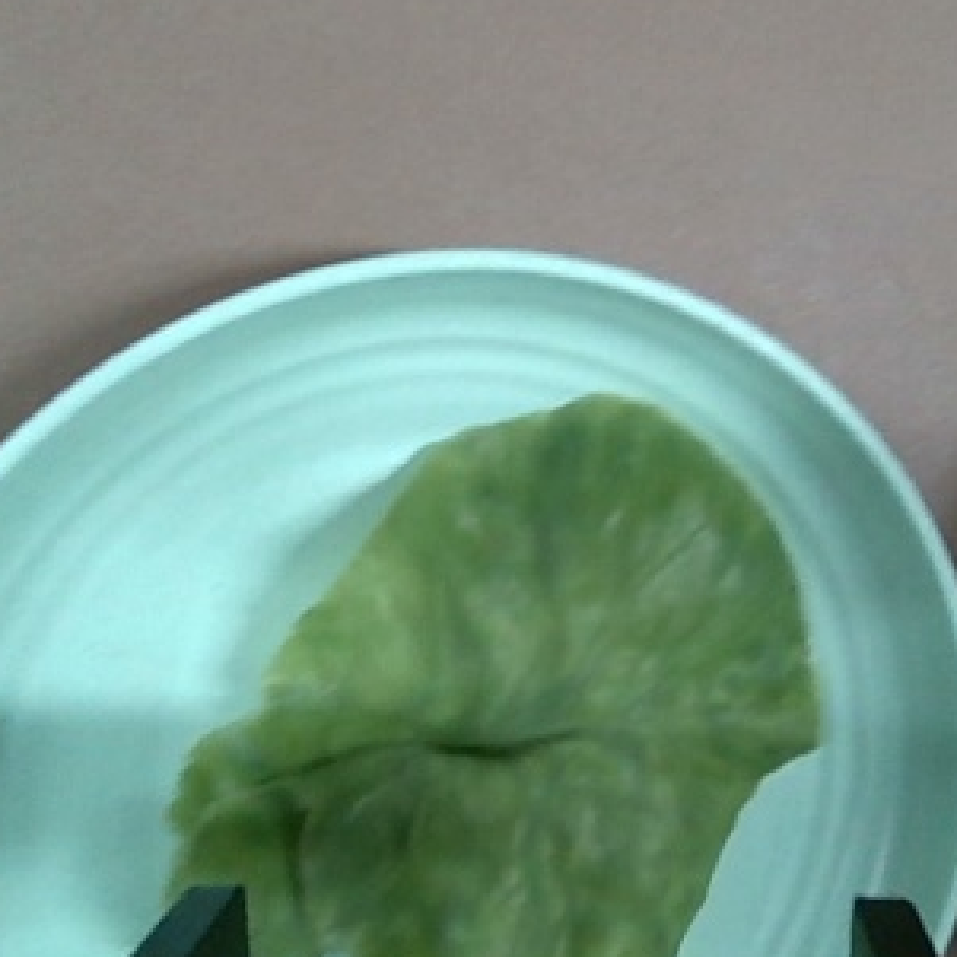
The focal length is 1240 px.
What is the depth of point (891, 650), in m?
0.242
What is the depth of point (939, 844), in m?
0.245
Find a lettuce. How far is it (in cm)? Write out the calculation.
Pixel: (500, 761)
Edges: (319, 604), (700, 897)
Apparent size = √((700 - 319)² + (897 - 604)²) = 481 px
True size ≈ 8.9 cm
Depth = focal length · true size / apparent size = 1240 · 8.9 / 481 = 22.9 cm
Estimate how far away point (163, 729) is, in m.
0.203
